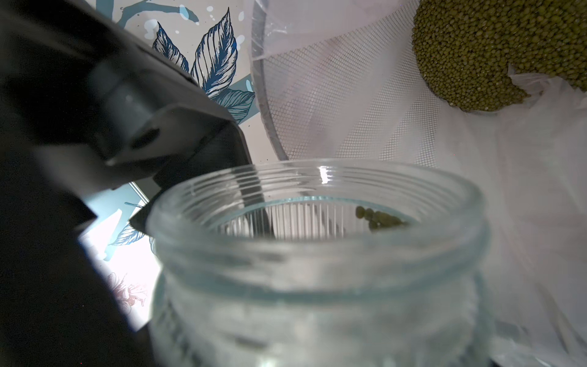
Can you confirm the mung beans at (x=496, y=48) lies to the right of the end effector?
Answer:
yes
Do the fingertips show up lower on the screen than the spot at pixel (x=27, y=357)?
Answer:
No.
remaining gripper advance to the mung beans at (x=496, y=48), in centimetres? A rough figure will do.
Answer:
The mung beans at (x=496, y=48): 19 centimetres.
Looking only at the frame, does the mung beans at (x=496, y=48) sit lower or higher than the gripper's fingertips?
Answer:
The mung beans at (x=496, y=48) is higher in the frame.
